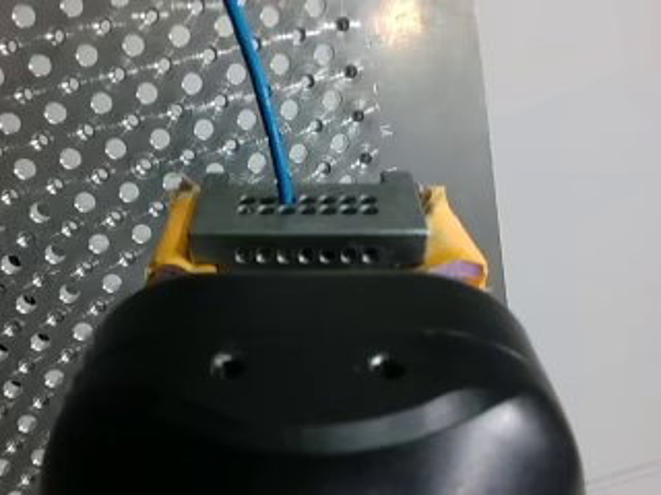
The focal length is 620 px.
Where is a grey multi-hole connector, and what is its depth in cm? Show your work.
Position in the image: (348, 225)
Endpoints: (192, 222), (424, 219)
Size in pixels = √((424 − 192)² + (222 − 219)²) = 232 px
Physical size ≈ 4.3 cm
Depth = focal length × physical size ÷ size in pixels = 620 × 4.3 ÷ 232 = 11.5 cm
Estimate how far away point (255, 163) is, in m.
0.29
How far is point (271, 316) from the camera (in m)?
0.08
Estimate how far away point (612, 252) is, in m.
1.10
